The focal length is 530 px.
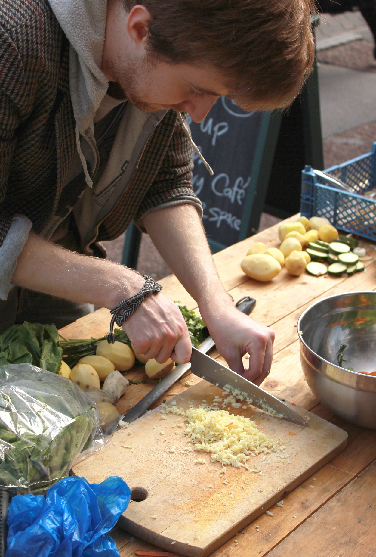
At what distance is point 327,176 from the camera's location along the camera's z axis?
2.45 meters

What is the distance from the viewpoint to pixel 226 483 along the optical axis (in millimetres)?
1250

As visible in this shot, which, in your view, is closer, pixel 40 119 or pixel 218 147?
pixel 40 119

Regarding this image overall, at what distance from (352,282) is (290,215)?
5.64 feet

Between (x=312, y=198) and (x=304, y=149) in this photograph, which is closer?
(x=312, y=198)

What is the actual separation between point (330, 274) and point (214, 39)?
1334 millimetres

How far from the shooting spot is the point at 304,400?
1567 millimetres

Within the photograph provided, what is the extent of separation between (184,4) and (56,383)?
93 centimetres

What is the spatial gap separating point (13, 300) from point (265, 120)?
1979mm

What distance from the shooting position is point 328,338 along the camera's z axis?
1675mm

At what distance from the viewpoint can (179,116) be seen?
5.77 feet

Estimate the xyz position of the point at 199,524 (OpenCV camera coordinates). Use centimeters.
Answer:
(2, 53, 115)

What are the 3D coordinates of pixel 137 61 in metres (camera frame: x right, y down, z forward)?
(-0.12, -0.52, 1.28)

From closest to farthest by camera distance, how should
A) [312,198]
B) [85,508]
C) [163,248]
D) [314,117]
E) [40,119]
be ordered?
[85,508] → [40,119] → [163,248] → [312,198] → [314,117]

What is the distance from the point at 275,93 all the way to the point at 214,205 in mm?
2397

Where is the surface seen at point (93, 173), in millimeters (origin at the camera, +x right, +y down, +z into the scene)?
(-297, -330, 1679)

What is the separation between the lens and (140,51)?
125 centimetres

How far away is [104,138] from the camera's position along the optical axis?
170cm

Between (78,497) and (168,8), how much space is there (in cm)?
104

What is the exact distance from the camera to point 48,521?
3.39 feet

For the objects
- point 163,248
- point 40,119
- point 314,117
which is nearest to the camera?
point 40,119

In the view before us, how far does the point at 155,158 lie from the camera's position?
1.78 meters
